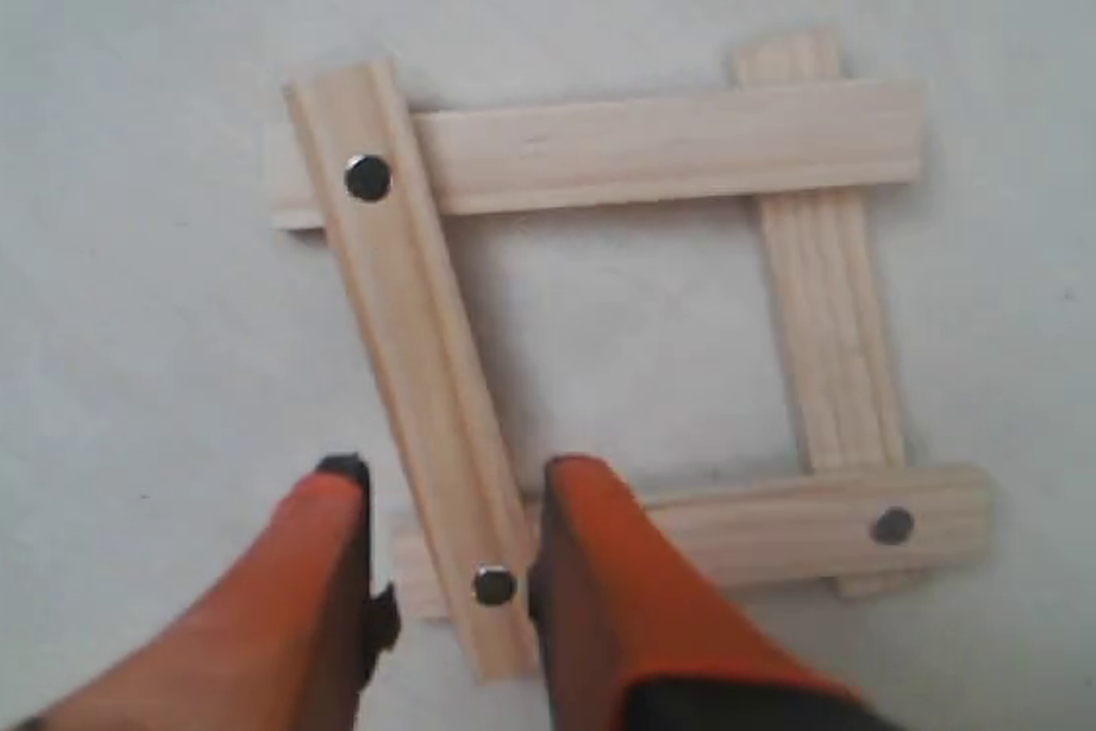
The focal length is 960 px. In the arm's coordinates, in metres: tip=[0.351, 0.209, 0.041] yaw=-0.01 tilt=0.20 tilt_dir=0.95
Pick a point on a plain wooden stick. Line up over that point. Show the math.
Plain wooden stick: at (846, 133)
Spot straight below the gripper: (432, 417)
Offset right in the picture ≈ 0.070 m
Offset up in the picture ≈ 0.048 m
Picture right, in the arm's axes = (cos(yaw), sin(yaw)) = (cos(-0.01), sin(-0.01)) = (1.000, -0.010)
Picture up, in the arm's axes = (-sin(yaw), cos(yaw)) = (0.010, 1.000)
Move = offset right × picture right + offset up × picture up = 0.070 × (1.000, -0.010) + 0.048 × (0.010, 1.000) = (0.070, 0.047) m
Target = tip + move = (0.351, 0.209) + (0.070, 0.047) = (0.421, 0.256) m
Length of the move = √(0.070² + 0.047²) = 0.084 m
Lined up before moving (within 0.02 m)? 0.084 ≥ 0.02, so no
